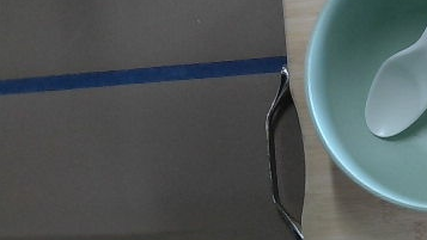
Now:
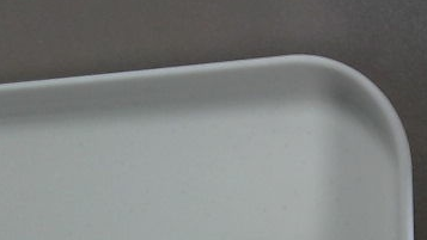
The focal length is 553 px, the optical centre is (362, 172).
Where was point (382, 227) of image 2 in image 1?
out of view
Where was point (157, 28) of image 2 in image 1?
[60, 180]
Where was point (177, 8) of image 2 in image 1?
[71, 169]
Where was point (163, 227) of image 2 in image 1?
out of view
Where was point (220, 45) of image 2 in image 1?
[98, 191]
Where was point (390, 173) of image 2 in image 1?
out of view
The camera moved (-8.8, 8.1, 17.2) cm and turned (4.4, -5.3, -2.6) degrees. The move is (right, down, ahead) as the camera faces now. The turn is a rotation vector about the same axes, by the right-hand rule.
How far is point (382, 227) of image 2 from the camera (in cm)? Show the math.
In image 1: out of view, so can't triangulate
Depth by eye: about 18.5 cm
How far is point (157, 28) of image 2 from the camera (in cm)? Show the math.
In image 1: (60, 180)
Lens distortion: small
Corrected for the turn = (60, 180) rotated by (-4.4, 5.3, 2.6) degrees = (122, 209)
Parallax in y = 209 - 28 = 181 px
Pixels from centre = 209 - 172 = 37 px
Depth = (focal length * move down - pixels from centre * move ahead) / parallax = (553 * 8.1 - 37 * 17.2) / 181 = (4479.3 - 636.4) / 181 = 3842.9 / 181 = 21.2 cm
